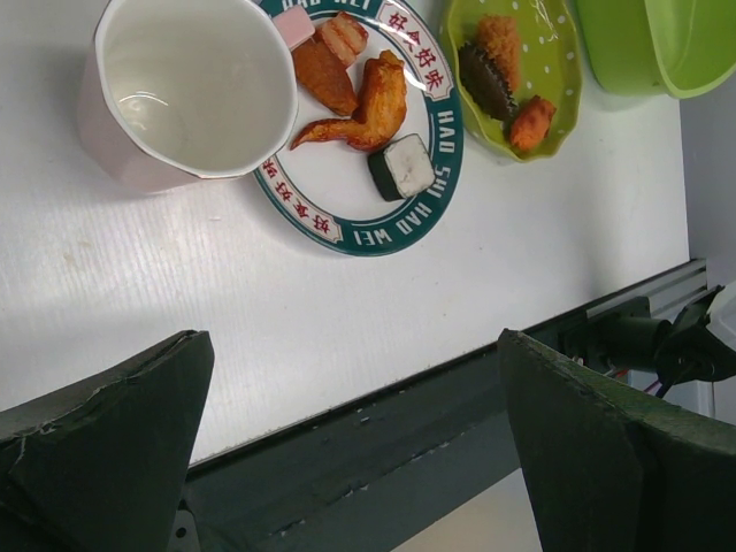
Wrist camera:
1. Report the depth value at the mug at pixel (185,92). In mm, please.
271mm
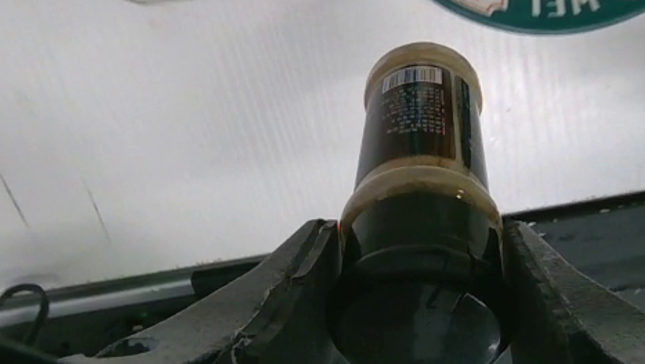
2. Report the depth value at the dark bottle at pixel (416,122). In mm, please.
161mm
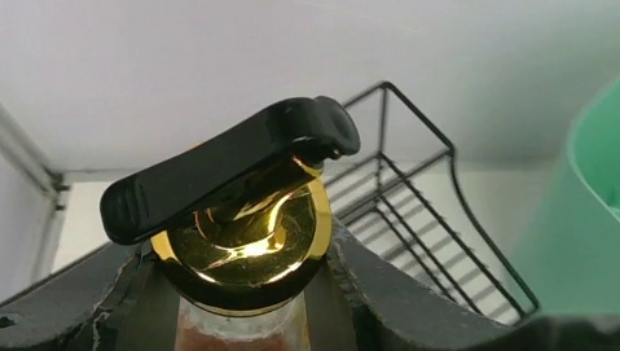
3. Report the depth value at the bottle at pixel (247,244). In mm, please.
104mm
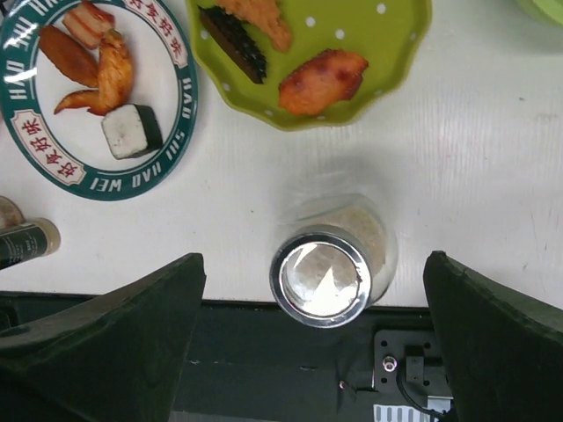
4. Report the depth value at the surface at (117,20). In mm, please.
349mm
